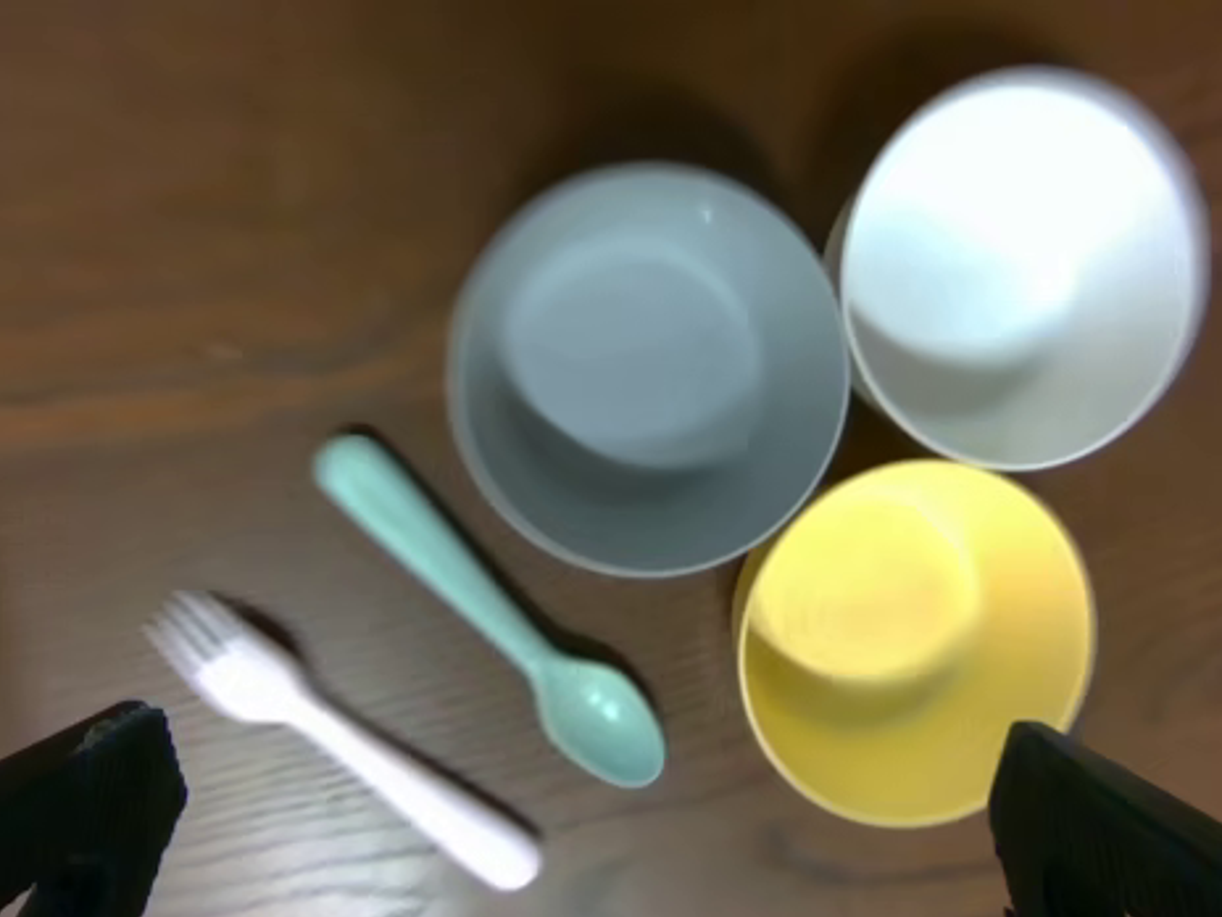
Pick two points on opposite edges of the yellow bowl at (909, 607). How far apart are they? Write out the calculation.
Physical size: about 12.2 cm
Opposite edges: (777, 766), (1048, 511)
Size in the image = sqrt((1048 - 777)^2 + (766 - 511)^2) = 372 px
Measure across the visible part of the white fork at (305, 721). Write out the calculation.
Physical size: about 15.6 cm
Opposite edges: (162, 614), (523, 884)
Size in the image = sqrt((523 - 162)^2 + (884 - 614)^2) = 451 px
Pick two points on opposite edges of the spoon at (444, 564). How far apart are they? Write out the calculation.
Physical size: about 16.0 cm
Opposite edges: (325, 445), (655, 775)
Size in the image = sqrt((655 - 325)^2 + (775 - 445)^2) = 467 px
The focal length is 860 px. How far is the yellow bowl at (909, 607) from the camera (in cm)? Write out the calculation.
Distance = focal length * physical size / size in the image = 860 * 12.2 / 372 = 28.2 cm
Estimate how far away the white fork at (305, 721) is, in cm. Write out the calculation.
Distance = focal length * physical size / size in the image = 860 * 15.6 / 451 = 29.7 cm
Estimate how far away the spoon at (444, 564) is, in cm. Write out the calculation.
Distance = focal length * physical size / size in the image = 860 * 16.0 / 467 = 29.5 cm
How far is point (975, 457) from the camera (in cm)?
27.5
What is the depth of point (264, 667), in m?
0.281
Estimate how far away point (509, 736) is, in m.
0.302
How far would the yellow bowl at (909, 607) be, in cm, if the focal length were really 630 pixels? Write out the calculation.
Distance = focal length * physical size / size in the image = 630 * 12.2 / 372 = 20.7 cm
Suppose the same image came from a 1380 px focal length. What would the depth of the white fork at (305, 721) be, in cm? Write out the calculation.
Distance = focal length * physical size / size in the image = 1380 * 15.6 / 451 = 47.7 cm
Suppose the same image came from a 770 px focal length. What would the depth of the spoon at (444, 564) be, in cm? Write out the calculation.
Distance = focal length * physical size / size in the image = 770 * 16.0 / 467 = 26.4 cm
